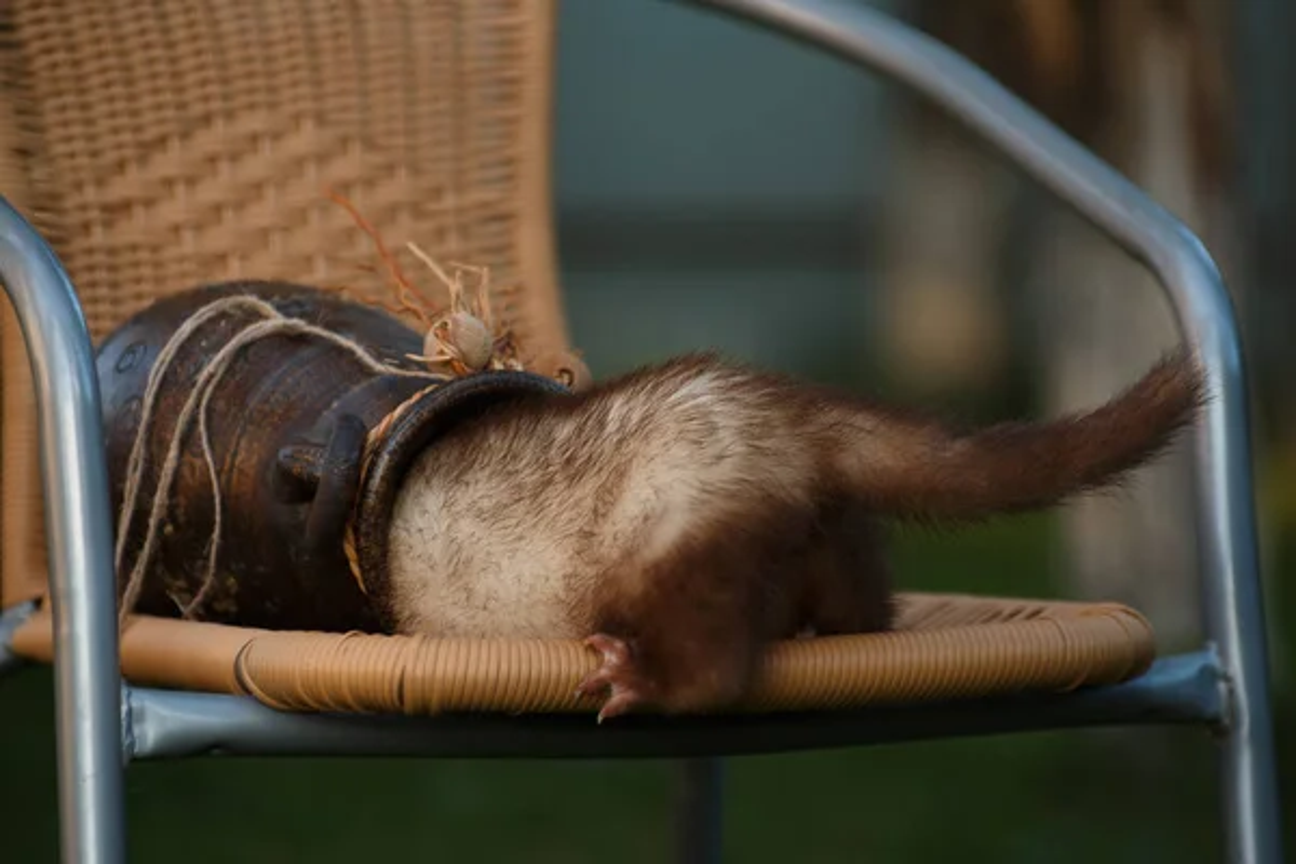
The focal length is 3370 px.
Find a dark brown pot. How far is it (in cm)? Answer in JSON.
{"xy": [279, 456], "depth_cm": 132.7}
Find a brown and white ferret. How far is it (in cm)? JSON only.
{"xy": [720, 515], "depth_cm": 120.7}
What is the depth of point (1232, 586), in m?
1.383
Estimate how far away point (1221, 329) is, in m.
1.419
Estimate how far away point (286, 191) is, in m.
1.727
